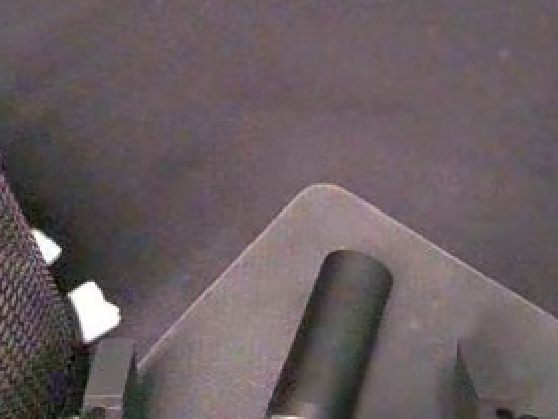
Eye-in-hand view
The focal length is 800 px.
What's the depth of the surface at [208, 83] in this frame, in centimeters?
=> That's 26.5cm.
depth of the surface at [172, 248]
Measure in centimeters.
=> About 22.9cm.
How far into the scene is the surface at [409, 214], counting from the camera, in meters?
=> Estimated at 0.235m.
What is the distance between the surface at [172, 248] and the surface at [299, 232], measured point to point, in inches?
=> About 1.4in, straight-line.
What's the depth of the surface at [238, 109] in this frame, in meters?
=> I'd say 0.258m.
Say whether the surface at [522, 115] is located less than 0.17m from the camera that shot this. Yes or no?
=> No.
